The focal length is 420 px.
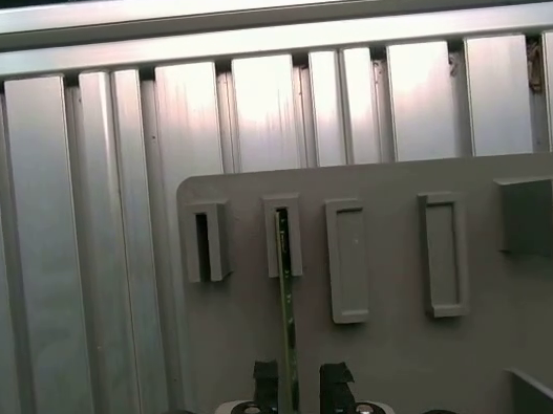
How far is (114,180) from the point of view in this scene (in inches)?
8.53

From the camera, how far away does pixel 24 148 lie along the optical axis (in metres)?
0.217

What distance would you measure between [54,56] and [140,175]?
77 mm

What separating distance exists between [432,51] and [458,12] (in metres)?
0.024

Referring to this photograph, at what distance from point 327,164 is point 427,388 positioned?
12.3cm

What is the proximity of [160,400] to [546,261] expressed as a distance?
20.9cm

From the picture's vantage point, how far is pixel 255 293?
20.6cm

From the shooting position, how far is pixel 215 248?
18.5 cm

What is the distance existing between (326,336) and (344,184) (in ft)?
0.249

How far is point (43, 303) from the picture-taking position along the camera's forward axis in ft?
0.704

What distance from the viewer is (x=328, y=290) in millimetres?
204

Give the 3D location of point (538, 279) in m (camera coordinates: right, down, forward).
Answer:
(0.130, 0.036, 0.204)

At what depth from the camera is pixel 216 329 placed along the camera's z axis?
20.7cm

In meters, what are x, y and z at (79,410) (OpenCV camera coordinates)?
(-0.104, 0.107, 0.213)

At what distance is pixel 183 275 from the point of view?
0.681 ft

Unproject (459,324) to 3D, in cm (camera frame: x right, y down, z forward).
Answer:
(9.1, 5.8, 20.4)

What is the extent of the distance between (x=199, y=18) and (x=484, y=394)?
0.239m

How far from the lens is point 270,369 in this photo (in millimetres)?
141
